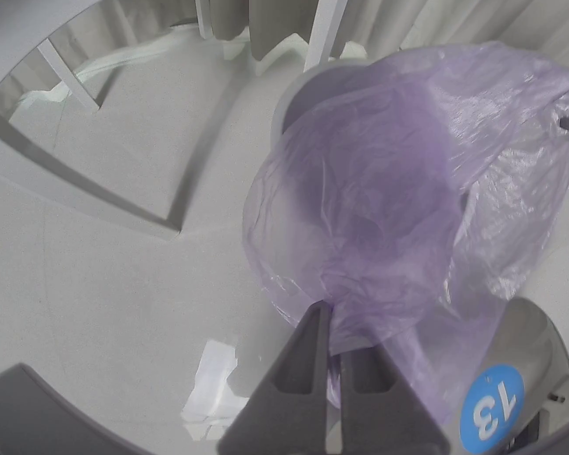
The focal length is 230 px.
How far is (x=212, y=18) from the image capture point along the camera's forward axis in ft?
1.219

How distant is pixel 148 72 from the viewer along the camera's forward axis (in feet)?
1.428

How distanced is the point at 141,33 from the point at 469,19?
819 millimetres

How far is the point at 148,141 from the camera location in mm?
416

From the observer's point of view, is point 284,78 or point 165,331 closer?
point 165,331

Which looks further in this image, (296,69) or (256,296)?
(296,69)

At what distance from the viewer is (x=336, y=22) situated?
20.4cm

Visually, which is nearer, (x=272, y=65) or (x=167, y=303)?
(x=167, y=303)

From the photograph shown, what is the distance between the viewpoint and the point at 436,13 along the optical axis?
0.298 m

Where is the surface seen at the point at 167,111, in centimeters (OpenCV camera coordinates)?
(-25.9, -23.3, 42.7)

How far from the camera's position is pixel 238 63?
0.457 meters

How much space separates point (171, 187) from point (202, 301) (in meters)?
0.210

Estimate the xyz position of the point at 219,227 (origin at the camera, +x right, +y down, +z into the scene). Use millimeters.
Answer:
(-114, 1, 402)

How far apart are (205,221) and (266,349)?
24.0cm

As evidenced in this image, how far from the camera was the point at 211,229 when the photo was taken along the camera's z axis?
0.401 metres

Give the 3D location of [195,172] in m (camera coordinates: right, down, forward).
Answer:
(-0.171, -0.099, 0.414)

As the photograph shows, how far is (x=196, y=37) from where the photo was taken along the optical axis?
17.99 inches

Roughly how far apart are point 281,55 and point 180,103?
278 mm

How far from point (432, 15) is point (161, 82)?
0.668 m

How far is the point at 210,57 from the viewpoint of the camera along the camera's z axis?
452 millimetres

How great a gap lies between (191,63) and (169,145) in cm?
22.7
